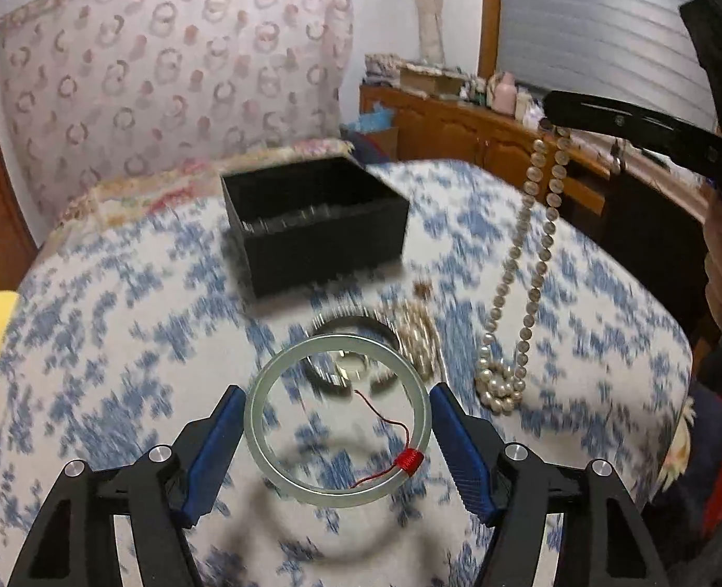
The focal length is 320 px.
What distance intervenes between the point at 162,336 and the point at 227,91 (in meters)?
2.01

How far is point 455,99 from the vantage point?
60.59 inches

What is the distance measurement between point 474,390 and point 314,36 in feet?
7.39

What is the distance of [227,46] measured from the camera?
4.543ft

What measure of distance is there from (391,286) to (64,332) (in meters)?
0.28

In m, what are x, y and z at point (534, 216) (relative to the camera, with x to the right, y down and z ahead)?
(0.232, -0.104, 0.376)

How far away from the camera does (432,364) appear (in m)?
0.19

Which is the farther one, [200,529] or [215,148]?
[215,148]

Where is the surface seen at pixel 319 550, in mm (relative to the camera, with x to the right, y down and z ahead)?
(-17, 117, 110)

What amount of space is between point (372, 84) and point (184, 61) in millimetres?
1278

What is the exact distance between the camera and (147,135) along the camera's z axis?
1.46 m

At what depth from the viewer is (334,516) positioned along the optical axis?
124 millimetres

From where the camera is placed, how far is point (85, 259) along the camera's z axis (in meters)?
0.26

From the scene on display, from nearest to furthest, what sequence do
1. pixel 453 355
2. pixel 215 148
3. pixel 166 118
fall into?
pixel 453 355
pixel 166 118
pixel 215 148

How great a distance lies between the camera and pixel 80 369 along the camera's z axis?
0.532 feet

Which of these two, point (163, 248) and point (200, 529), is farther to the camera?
point (163, 248)

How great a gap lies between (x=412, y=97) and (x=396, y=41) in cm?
77.4

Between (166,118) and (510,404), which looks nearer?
(510,404)

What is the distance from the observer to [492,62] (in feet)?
4.95

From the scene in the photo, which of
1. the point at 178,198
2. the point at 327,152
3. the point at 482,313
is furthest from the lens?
the point at 327,152

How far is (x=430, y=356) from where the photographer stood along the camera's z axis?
0.19m

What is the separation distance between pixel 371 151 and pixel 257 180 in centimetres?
116.5

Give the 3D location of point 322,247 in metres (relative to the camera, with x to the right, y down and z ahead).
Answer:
(-0.027, -0.032, 0.225)
